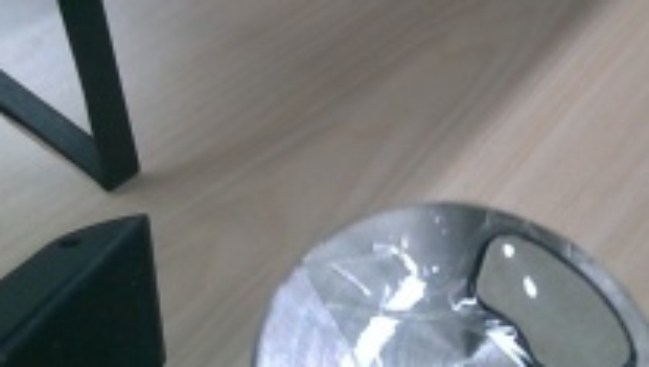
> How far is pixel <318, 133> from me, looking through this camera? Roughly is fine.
32 centimeters.
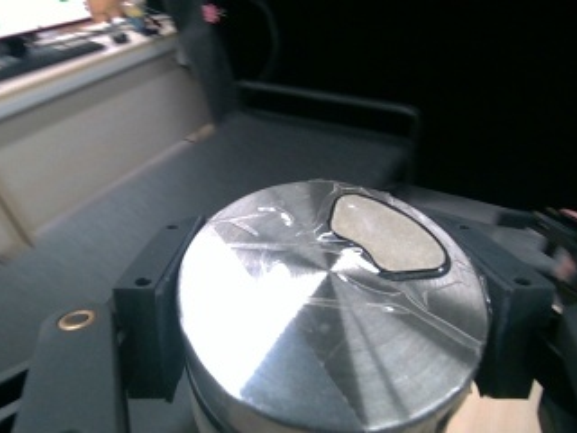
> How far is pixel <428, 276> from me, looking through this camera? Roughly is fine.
8 centimeters.
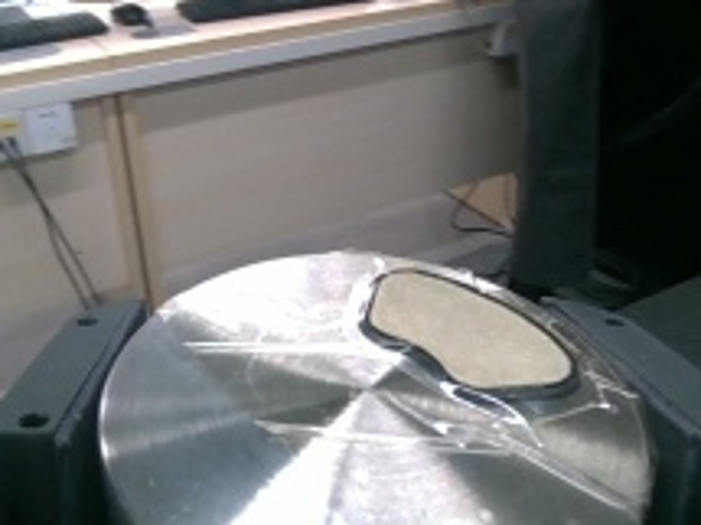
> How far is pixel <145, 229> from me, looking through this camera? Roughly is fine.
167 centimeters.
